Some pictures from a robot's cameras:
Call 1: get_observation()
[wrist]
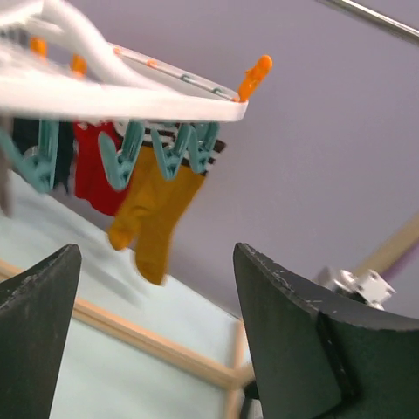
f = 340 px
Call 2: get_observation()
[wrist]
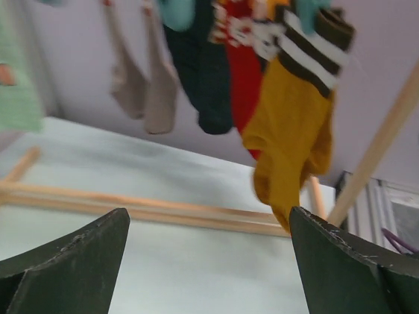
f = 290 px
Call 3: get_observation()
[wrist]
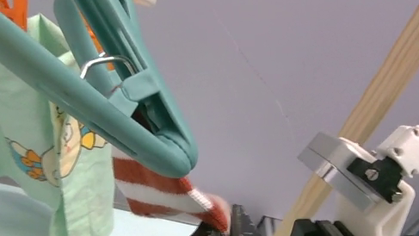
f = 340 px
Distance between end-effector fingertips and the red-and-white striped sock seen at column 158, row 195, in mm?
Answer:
37 millimeters
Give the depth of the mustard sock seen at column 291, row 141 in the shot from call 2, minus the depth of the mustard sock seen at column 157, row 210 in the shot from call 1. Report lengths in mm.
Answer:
-226 millimeters
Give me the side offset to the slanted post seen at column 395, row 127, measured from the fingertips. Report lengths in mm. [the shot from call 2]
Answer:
220 millimeters to the right
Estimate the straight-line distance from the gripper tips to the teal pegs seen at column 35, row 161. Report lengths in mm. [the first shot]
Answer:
191 millimeters
